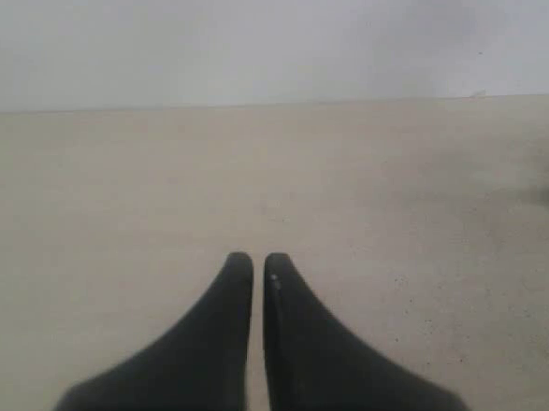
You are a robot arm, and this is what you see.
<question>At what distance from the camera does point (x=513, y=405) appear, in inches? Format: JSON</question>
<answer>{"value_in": 11.1}</answer>
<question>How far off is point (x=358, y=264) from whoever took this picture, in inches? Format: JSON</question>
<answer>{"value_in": 14.8}</answer>
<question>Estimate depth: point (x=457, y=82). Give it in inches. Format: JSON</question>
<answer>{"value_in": 26.5}</answer>
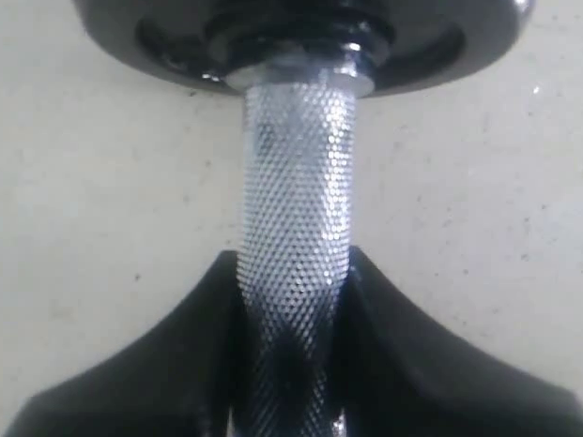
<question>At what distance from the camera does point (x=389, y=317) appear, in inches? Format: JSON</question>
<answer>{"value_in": 3.3}</answer>
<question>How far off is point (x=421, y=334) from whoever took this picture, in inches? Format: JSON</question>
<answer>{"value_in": 3.1}</answer>
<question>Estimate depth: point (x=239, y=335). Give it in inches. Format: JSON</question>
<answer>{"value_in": 3.9}</answer>
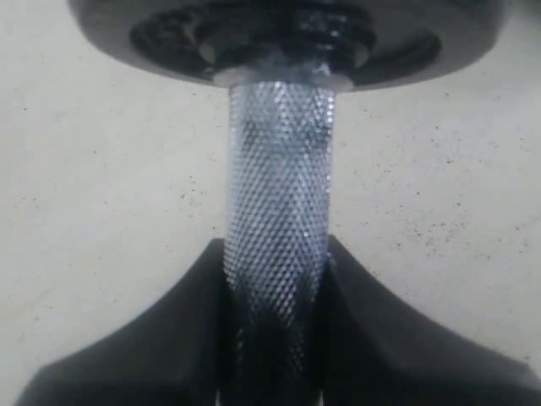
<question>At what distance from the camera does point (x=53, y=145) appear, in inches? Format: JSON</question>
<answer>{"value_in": 8.7}</answer>
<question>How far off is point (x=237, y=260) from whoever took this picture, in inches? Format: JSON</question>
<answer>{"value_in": 3.8}</answer>
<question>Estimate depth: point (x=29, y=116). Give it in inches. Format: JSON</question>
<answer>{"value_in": 9.2}</answer>
